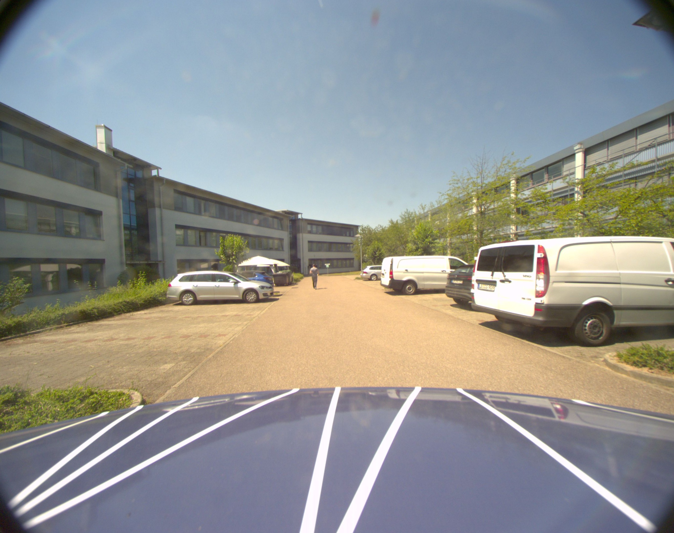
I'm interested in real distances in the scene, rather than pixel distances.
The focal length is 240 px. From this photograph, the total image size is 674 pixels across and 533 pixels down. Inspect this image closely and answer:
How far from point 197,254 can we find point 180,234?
2.45m

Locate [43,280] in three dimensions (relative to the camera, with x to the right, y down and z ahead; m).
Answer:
(-15.82, 0.63, 12.68)

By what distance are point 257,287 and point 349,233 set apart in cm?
4057

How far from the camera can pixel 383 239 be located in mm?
34220

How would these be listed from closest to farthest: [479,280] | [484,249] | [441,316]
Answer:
1. [479,280]
2. [441,316]
3. [484,249]

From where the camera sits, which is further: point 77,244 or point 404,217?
point 404,217

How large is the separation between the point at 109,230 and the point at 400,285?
65.0 ft

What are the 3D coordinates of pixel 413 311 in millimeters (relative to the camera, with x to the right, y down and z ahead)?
(2557, 1447, 8041)

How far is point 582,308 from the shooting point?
3.86m

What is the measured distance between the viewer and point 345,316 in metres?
7.69

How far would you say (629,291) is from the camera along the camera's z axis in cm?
395

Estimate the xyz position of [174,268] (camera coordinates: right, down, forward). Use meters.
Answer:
(-14.89, -0.01, 21.53)

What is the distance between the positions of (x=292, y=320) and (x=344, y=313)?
1809mm

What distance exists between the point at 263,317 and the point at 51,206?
15.0m

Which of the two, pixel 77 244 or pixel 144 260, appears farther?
pixel 144 260

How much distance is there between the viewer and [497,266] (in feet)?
15.6

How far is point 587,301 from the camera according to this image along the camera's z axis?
12.7ft

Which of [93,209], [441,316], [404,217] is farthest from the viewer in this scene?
[404,217]

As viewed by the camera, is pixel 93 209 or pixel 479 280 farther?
pixel 93 209

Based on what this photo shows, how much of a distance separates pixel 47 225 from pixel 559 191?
1449 inches

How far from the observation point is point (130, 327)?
716 centimetres

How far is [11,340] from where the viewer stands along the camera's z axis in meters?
5.63

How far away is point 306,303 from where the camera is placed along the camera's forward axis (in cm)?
1070
